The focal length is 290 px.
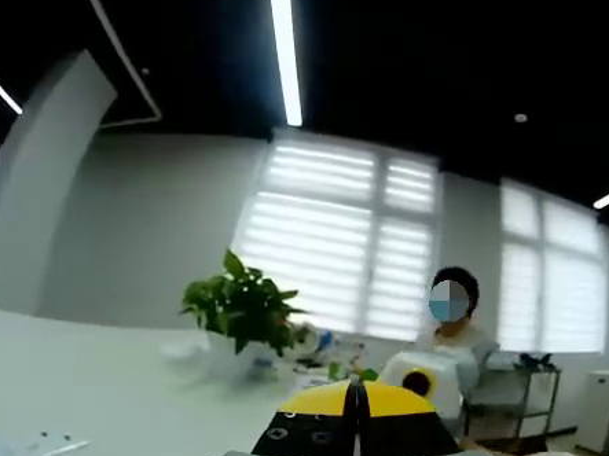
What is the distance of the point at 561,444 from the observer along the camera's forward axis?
134.0 cm

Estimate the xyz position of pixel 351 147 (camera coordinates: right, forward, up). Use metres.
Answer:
(0.444, 2.784, 0.799)

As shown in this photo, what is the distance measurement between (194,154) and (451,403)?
3.05 m

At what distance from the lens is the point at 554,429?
1545mm

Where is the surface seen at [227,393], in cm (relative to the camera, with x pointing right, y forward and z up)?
(-19.9, 60.1, -38.6)

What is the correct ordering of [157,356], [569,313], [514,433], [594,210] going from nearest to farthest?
[157,356] < [514,433] < [569,313] < [594,210]

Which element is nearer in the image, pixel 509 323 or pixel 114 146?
pixel 509 323

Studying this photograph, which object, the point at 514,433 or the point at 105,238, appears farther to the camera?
the point at 105,238

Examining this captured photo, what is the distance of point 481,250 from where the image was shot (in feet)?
7.52

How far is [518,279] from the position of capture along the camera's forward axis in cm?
215.4

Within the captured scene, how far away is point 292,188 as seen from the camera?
2.65 m

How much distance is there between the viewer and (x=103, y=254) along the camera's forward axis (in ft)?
8.02

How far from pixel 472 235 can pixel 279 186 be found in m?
1.83

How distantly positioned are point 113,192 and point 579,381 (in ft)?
17.79

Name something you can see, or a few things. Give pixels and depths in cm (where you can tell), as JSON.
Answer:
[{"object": "long white table", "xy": [76, 397]}, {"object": "potted plant", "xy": [244, 301], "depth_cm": 79.9}]

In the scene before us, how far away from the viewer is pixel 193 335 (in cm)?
137.7

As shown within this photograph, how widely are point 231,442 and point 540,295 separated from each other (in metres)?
2.95

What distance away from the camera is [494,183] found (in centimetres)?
251.8
